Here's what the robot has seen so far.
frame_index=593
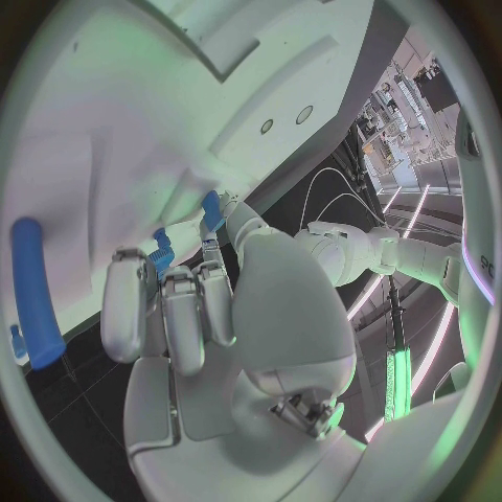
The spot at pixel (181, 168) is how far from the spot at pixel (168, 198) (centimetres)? about 2.6cm
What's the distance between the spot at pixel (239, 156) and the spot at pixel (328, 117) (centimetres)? about 16.1cm
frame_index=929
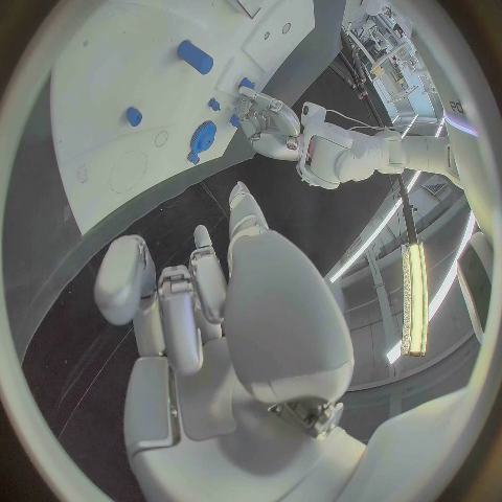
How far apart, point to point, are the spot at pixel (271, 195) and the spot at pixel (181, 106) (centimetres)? about 92.5cm
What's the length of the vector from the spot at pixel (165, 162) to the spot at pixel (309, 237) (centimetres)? about 108.4cm
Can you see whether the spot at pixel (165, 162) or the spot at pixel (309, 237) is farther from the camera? the spot at pixel (309, 237)
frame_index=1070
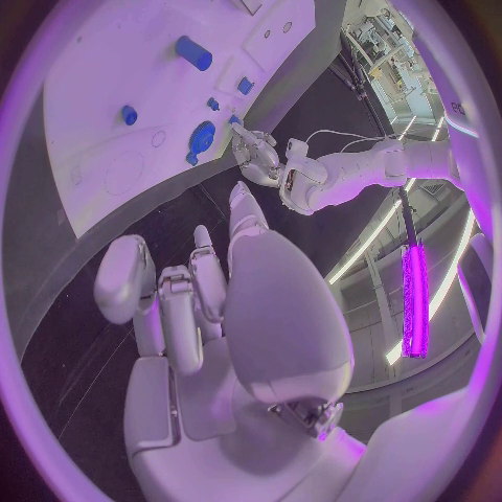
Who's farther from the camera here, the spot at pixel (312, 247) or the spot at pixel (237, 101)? the spot at pixel (312, 247)
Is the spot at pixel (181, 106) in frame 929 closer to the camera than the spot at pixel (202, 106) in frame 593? no
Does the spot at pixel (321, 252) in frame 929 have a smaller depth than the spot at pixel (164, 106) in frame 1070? no
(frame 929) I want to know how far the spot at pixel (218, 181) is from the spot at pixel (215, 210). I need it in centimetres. about 18.2cm
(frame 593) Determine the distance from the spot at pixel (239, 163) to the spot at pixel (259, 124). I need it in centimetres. about 3.8cm
